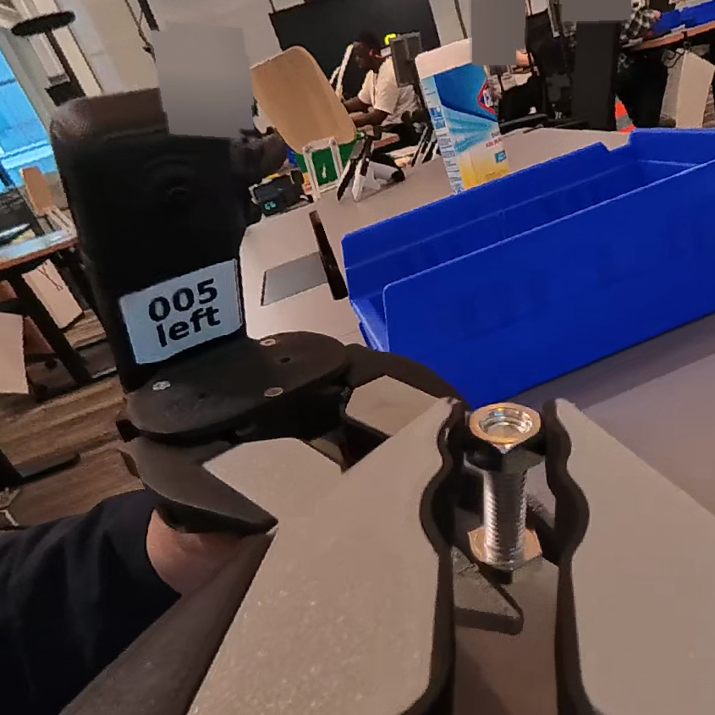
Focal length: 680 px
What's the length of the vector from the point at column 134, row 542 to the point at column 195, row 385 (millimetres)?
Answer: 108 millimetres
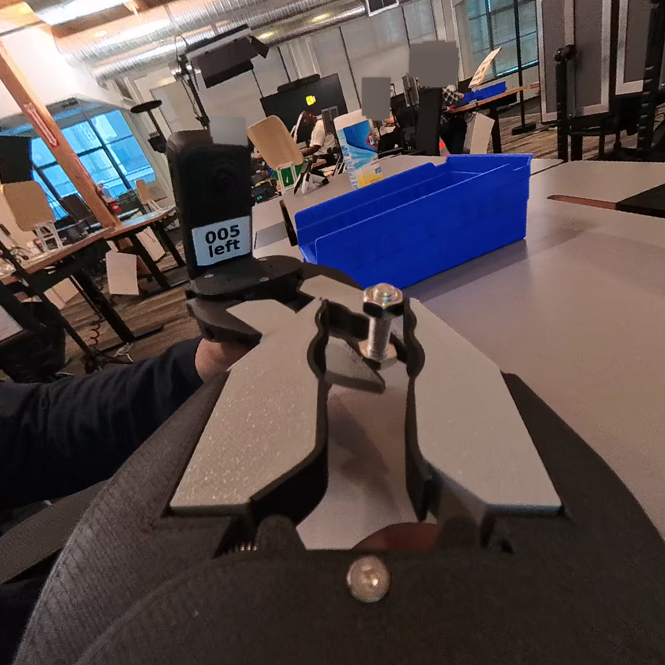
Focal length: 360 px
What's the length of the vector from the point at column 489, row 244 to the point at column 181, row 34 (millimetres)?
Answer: 6553 millimetres
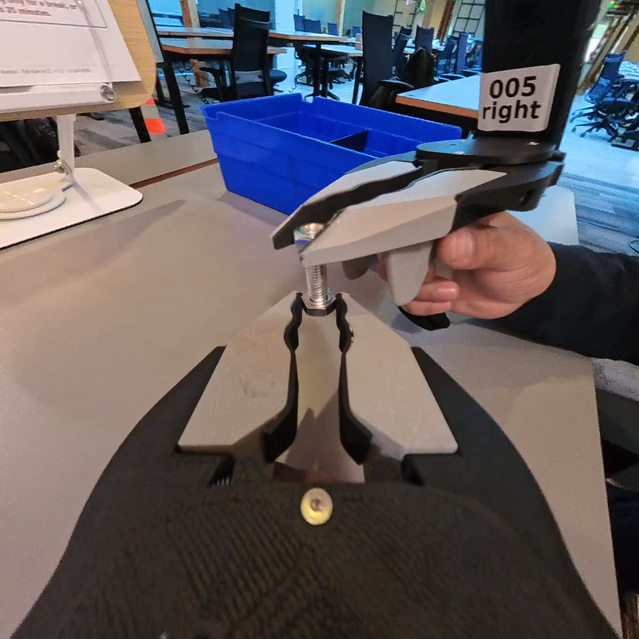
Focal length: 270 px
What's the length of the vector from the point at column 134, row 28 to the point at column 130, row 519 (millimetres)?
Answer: 442 millimetres
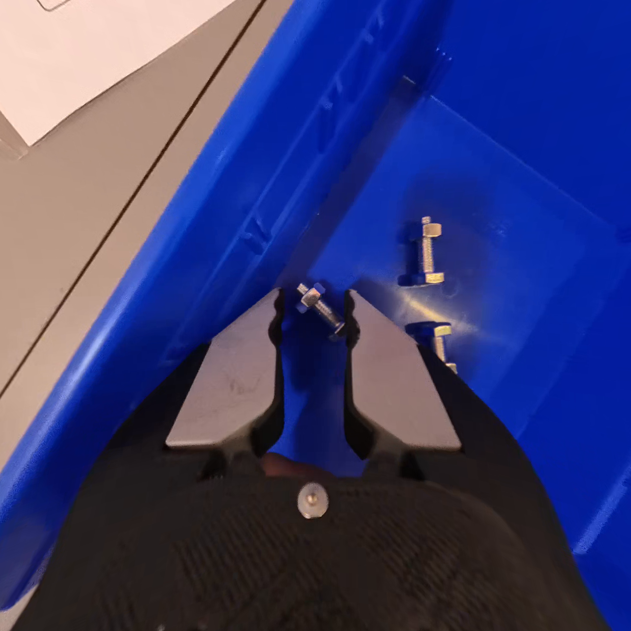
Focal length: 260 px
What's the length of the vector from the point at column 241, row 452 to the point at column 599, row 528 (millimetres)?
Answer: 172 millimetres
